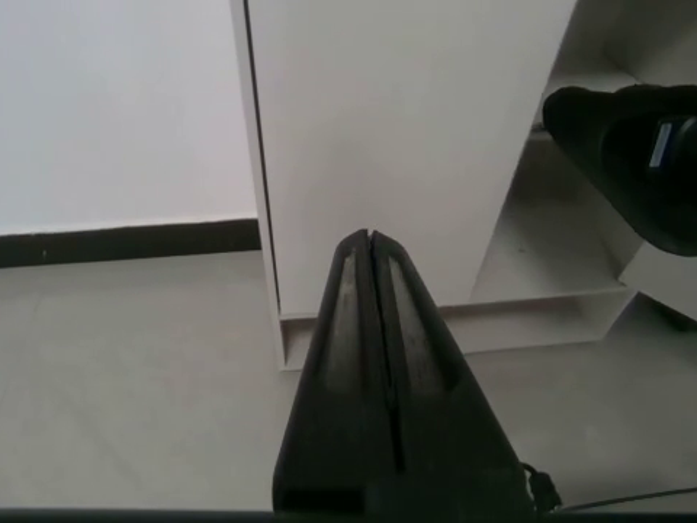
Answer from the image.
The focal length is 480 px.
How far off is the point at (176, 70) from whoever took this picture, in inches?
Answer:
21.5 in.
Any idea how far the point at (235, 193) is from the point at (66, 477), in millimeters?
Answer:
410 mm.
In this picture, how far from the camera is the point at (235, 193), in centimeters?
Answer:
67.0 cm.
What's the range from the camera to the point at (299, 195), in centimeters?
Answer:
40.6 cm.
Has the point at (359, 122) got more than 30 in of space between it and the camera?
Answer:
No.
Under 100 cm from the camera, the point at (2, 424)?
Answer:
Yes.
